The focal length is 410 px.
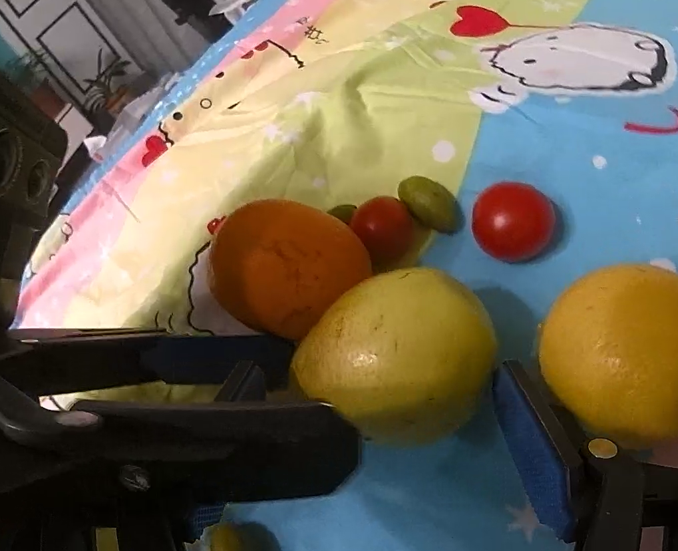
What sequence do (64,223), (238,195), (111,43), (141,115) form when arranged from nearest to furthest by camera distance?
1. (238,195)
2. (64,223)
3. (141,115)
4. (111,43)

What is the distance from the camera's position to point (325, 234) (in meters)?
0.147

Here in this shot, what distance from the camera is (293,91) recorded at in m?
0.250

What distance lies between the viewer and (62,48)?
5.366 ft

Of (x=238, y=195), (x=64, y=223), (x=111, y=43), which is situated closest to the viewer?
(x=238, y=195)

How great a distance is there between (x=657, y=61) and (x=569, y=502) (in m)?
0.219

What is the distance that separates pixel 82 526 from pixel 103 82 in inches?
98.98

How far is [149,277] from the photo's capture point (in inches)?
9.01

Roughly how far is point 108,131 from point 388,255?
2.231 m

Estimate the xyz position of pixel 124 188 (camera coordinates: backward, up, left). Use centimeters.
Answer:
(-31.8, 7.3, 18.9)

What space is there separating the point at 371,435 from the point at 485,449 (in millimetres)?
44

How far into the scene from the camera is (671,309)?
75mm

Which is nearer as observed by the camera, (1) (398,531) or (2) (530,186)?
(1) (398,531)

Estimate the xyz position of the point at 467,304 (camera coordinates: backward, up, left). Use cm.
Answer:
(-10.8, -0.8, -3.5)

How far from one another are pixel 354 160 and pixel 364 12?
0.746 feet

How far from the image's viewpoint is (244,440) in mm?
62

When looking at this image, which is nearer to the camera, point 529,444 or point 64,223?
point 529,444

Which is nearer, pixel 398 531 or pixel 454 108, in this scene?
pixel 398 531

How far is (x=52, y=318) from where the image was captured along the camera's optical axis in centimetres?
29.3

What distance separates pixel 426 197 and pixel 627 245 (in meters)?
0.088

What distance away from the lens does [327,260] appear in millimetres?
143

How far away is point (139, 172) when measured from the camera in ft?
1.056

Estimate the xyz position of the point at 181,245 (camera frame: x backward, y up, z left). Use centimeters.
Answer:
(-21.5, 1.6, 8.7)
